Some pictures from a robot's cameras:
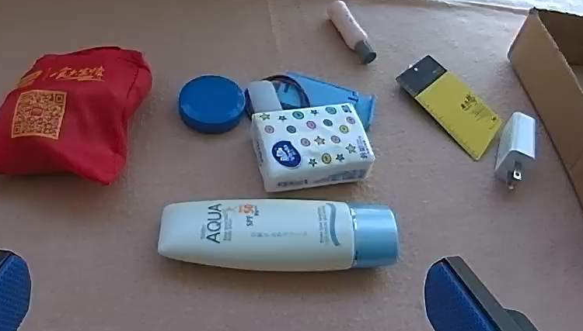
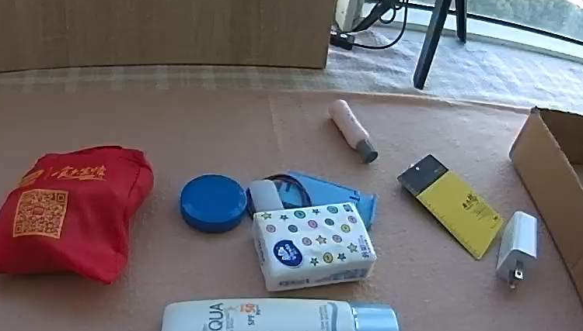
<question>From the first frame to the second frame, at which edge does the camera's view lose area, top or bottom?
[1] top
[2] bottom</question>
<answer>[2]</answer>
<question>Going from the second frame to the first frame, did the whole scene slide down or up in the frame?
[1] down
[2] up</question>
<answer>[2]</answer>
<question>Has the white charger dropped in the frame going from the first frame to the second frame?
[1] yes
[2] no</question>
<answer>[1]</answer>
